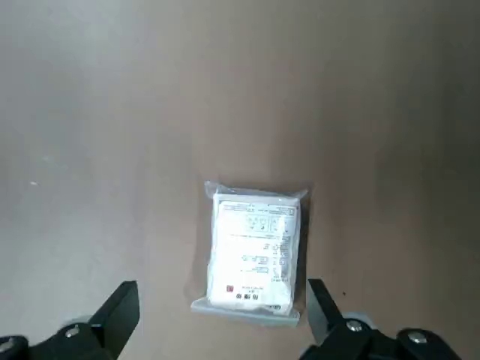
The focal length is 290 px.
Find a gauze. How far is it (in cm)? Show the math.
Position in the image: (254, 251)
Opposite edges: (248, 309), (258, 191)
Span in pixels = √((258 - 248)² + (309 - 191)²) = 118 px
Actual span ≈ 10.4 cm
Depth = focal length × actual span / span in pixels = 290 × 10.4 / 118 = 25.6 cm
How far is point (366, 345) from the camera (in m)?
0.09
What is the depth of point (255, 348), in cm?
26.8
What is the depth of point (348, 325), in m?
0.10
